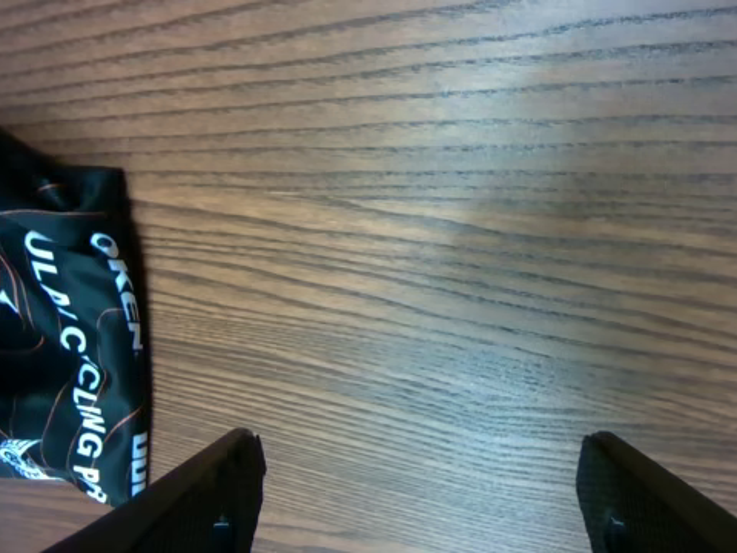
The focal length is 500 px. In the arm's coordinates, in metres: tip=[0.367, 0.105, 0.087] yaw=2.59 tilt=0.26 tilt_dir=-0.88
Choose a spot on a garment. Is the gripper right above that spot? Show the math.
Garment: pixel (40, 309)
Where the gripper would land: (485, 285)
Gap right in the picture ~ -0.199 m
Gap up in the picture ~ -0.026 m
Picture right, in the arm's axes = (cos(yaw), sin(yaw)) = (cos(2.59), sin(2.59)) = (-0.852, 0.524)
Picture up, in the arm's axes = (-sin(yaw), cos(yaw)) = (-0.524, -0.852)
Move = gap right * picture right + gap up * picture up = -0.199 * (-0.852, 0.524) + (-0.026) * (-0.524, -0.852) = (0.183, -0.082) m
New position = tip + move = (0.367, 0.105) + (0.183, -0.082) = (0.550, 0.023) m
Length of the move = sqrt(0.183**2 + (-0.082)**2) = 0.201 m
Lined up (within 0.02 m)? 0.201 >= 0.02, so no
